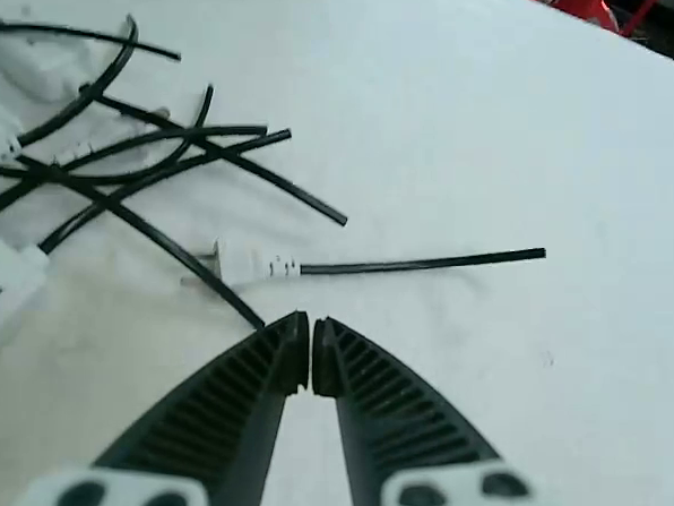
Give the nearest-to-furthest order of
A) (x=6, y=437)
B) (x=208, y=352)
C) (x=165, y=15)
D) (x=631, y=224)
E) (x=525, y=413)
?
(x=6, y=437) < (x=208, y=352) < (x=525, y=413) < (x=165, y=15) < (x=631, y=224)

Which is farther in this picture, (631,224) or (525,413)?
(631,224)

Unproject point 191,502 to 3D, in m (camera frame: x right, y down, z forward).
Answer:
(-0.021, 0.035, 0.072)

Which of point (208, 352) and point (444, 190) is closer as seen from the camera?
point (208, 352)

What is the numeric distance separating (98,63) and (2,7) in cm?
5.8

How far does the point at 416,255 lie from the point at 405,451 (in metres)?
0.187

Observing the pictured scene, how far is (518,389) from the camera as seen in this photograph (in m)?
0.248

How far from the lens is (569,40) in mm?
436

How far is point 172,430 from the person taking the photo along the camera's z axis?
9.1 centimetres

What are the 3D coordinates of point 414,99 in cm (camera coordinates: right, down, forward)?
(5.0, -9.9, 32.9)

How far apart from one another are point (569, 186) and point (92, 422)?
305 mm

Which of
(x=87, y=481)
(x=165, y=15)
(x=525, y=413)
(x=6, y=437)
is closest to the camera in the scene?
(x=87, y=481)

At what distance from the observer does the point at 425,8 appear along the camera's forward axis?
38.5cm

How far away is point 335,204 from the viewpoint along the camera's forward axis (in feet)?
0.876

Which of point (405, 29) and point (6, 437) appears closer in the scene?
point (6, 437)

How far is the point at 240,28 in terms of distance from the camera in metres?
0.308

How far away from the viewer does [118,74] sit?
26.0cm

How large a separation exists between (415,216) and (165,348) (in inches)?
5.81

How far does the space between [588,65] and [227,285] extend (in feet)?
1.204

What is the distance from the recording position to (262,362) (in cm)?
11.4

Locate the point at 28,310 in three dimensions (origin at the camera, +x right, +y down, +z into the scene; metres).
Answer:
(-0.118, 0.022, 0.197)

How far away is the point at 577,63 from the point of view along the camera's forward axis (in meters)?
0.420

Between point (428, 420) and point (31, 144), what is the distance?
0.215 metres
